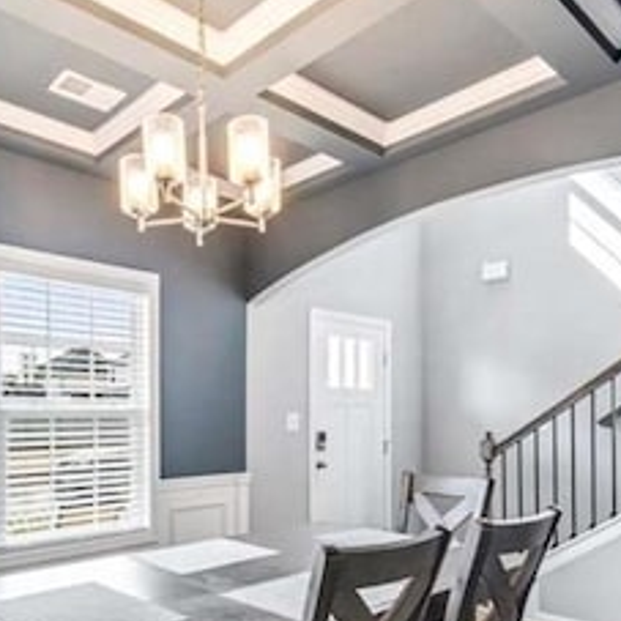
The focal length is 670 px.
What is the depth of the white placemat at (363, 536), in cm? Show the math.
Edges: (316, 541), (408, 533)
Physical span ≈ 38.1 cm
Span in pixels = sqrt((408 - 316)^2 + (541 - 533)^2) = 92 px
Distance = focal length * physical span / span in pixels = 670 * 38.1 / 92 = 277.5 cm
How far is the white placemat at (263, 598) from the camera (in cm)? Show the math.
Edges: (227, 593), (303, 618)
Physical span ≈ 23.5 cm
Span in pixels = sqrt((303 - 227)^2 + (618 - 593)^2) = 80 px
Distance = focal length * physical span / span in pixels = 670 * 23.5 / 80 = 196.8 cm
